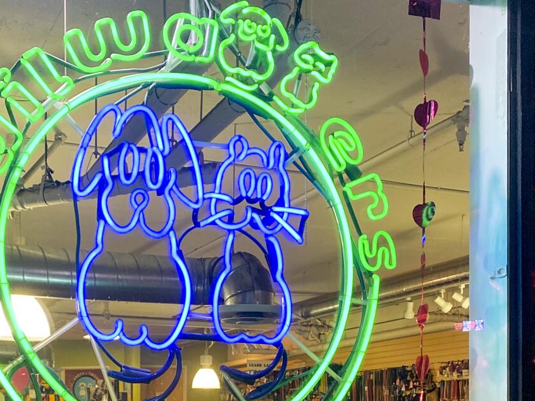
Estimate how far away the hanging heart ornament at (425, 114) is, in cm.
266.8
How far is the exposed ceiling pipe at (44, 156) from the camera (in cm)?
250.8
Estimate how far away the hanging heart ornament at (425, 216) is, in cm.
264.5
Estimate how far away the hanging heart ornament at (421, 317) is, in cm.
270.9
